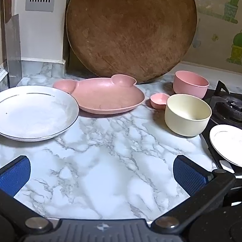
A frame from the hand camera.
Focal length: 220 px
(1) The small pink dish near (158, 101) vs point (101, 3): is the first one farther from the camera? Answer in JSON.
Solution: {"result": true}
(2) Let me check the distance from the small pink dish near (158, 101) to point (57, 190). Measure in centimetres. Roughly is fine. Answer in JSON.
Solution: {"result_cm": 39}
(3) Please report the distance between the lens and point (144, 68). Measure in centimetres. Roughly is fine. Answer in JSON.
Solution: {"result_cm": 66}
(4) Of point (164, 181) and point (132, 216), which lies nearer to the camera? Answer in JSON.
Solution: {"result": "point (132, 216)"}
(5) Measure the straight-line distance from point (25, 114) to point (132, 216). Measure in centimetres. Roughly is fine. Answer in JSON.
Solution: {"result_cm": 32}
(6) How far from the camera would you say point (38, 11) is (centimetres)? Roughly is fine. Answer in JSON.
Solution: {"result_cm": 52}
